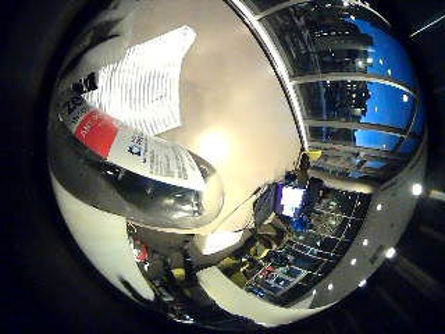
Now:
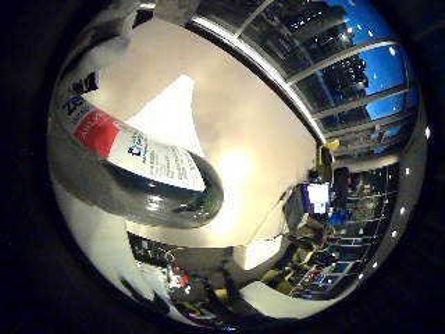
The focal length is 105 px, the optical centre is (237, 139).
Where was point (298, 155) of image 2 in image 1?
[282, 153]
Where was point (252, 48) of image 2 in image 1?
[269, 35]
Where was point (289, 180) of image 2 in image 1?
[267, 176]
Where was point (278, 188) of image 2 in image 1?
[255, 182]
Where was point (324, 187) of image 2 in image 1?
[299, 193]
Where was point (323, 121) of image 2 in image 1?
[311, 130]
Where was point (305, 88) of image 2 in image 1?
[305, 92]
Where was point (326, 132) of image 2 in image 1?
[310, 141]
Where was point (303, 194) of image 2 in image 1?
[277, 193]
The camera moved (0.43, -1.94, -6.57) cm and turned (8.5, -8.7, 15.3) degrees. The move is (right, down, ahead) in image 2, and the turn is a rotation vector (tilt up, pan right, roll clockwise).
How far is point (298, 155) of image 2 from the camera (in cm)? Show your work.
Same point in image 1: (282, 153)
Lens distortion: too large to triangulate
Depth by eye ≈ 76.1 cm
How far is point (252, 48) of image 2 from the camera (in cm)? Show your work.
Same point in image 1: (269, 35)
Lens distortion: too large to triangulate
Depth by eye ≈ 140.1 cm
